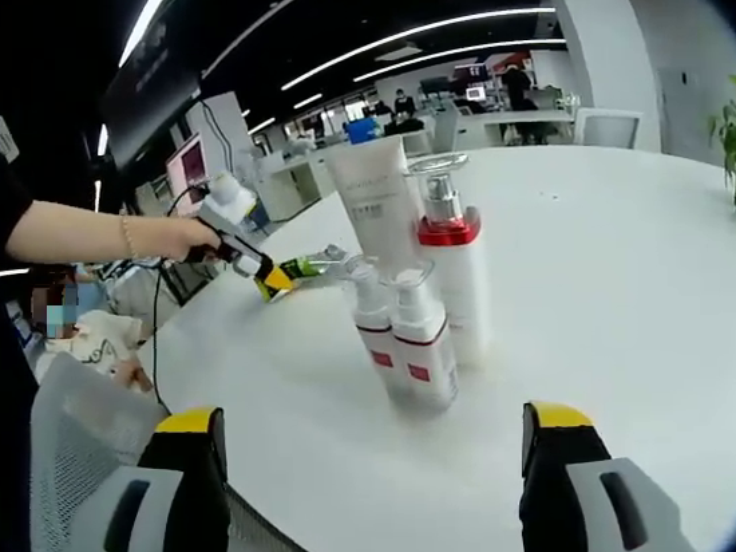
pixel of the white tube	(374, 201)
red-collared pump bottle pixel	(452, 283)
